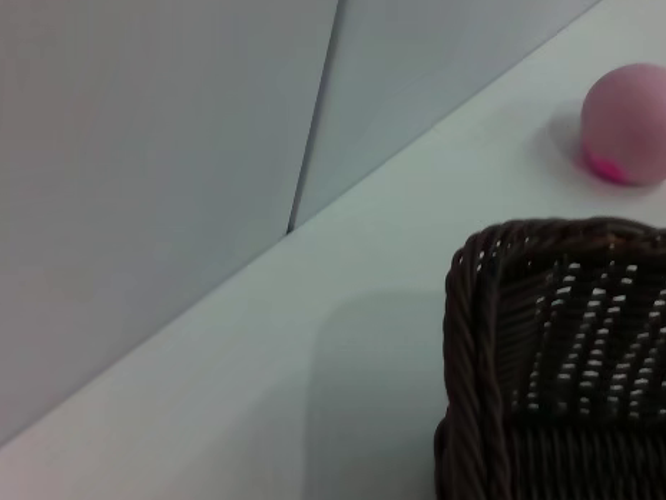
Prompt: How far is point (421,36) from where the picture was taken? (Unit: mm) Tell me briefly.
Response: Depth: 388 mm.

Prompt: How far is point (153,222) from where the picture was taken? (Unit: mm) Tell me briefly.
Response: Depth: 310 mm.

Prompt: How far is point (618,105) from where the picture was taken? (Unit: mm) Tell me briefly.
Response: Depth: 449 mm.

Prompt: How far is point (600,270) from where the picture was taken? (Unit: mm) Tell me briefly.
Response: Depth: 325 mm.

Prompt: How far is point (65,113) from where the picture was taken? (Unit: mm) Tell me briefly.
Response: Depth: 236 mm.

